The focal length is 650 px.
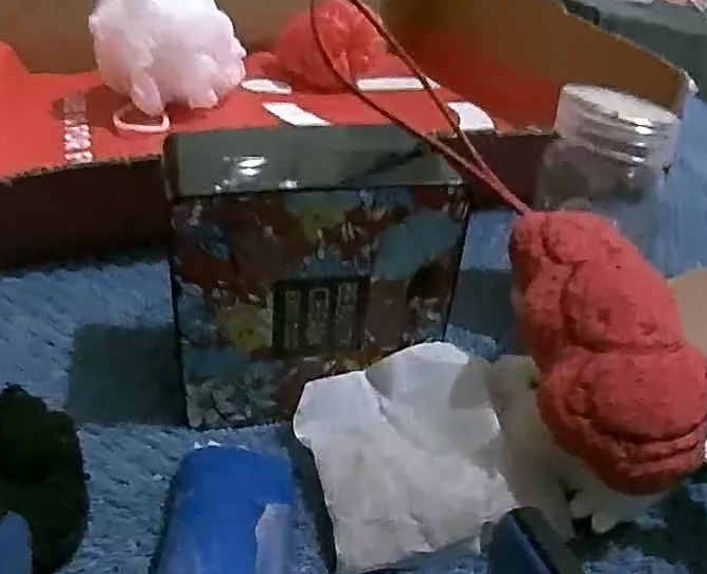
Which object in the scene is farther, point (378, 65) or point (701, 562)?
point (378, 65)

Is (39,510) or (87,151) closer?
(39,510)

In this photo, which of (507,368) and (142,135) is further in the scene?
(142,135)

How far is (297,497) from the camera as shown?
0.476 feet

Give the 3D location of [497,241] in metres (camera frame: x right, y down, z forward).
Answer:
(0.058, -0.018, 0.256)

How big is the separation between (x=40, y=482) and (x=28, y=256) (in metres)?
0.116

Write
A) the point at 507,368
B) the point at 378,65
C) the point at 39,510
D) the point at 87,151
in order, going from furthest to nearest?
1. the point at 378,65
2. the point at 87,151
3. the point at 507,368
4. the point at 39,510

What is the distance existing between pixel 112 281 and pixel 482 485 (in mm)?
138

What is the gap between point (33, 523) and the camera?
110 millimetres

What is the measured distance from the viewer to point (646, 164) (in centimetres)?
17.7

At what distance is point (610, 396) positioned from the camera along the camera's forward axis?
0.410ft

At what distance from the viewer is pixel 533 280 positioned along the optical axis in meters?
0.148

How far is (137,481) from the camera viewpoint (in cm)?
14.2

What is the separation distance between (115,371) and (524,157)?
0.177 metres

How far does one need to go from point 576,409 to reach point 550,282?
3.1cm

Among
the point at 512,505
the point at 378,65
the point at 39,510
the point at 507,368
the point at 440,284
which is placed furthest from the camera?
the point at 378,65

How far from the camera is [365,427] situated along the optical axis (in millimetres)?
151

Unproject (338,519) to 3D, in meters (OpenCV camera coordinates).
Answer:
(-0.002, 0.049, 0.133)

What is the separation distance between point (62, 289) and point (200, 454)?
94 millimetres

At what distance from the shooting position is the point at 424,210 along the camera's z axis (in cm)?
14.3

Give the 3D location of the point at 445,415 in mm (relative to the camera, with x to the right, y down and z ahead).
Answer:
(22, 30, 150)

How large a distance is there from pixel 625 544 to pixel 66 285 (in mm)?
186

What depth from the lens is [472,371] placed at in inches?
6.29
